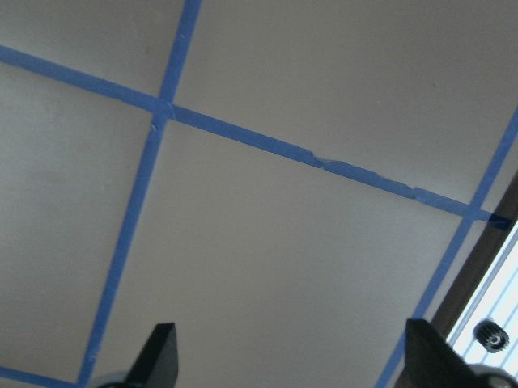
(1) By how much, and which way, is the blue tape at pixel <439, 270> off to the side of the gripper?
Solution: Roughly 13.0 cm right.
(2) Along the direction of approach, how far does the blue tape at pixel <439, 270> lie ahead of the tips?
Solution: The blue tape at pixel <439, 270>: 14.0 cm.
